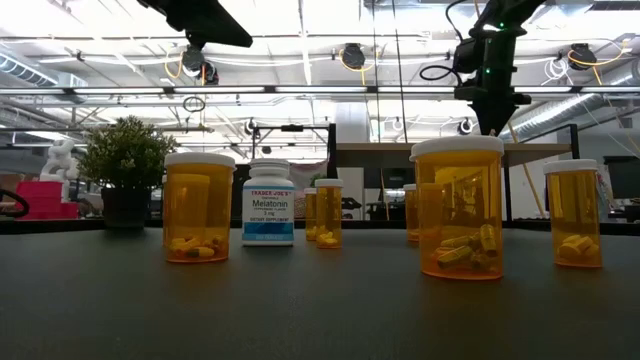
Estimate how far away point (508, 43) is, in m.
0.647
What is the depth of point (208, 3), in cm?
38.2
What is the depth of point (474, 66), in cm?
72.8
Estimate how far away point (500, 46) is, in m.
0.650
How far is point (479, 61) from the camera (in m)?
0.720
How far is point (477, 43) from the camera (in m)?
0.705
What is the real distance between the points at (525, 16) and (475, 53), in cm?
10.5
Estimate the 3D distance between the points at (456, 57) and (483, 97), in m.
0.175
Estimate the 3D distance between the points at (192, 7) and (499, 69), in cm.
57.8
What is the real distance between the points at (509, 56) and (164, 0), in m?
0.629
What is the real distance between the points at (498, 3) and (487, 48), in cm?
8.2
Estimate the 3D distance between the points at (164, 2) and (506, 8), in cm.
61.3
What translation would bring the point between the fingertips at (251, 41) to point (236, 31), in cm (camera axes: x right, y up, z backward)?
-1.5, 0.6, 1.5
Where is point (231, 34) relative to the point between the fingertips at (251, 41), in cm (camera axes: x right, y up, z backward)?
-2.1, 0.2, 1.6
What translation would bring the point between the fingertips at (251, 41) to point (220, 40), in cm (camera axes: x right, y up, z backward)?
-3.9, 0.2, -0.2
